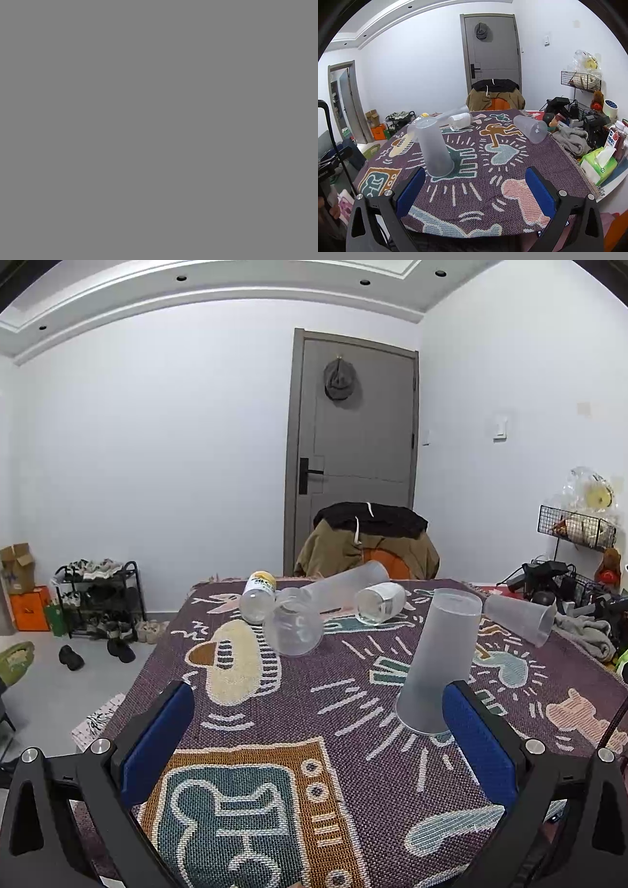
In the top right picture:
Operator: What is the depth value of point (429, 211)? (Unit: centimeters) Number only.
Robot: 20.8
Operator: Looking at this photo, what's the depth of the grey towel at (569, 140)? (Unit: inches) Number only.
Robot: 13.3
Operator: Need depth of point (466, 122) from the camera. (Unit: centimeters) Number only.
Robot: 53.4
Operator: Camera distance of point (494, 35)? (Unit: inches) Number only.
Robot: 53.9
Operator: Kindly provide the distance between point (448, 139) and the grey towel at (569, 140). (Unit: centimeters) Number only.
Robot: 47.7
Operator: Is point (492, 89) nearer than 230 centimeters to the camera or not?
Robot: yes
